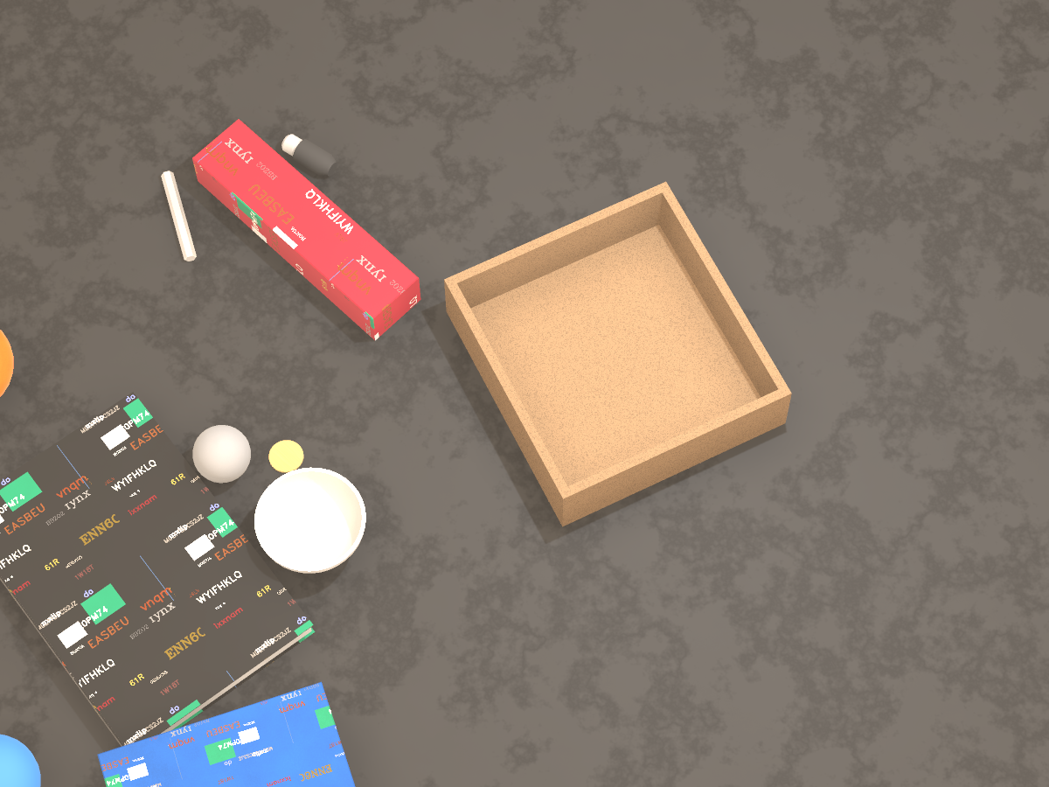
how far apart the bowl at x=310, y=519 and the coin at x=286, y=456
(in feet)
0.2

Judging from the image, how far is the box at x=307, y=229 from the ball at x=221, y=454? (in feet)
0.6

Could you estimate how far the ball at x=221, y=454 is from the camera? (in feet)
6.3

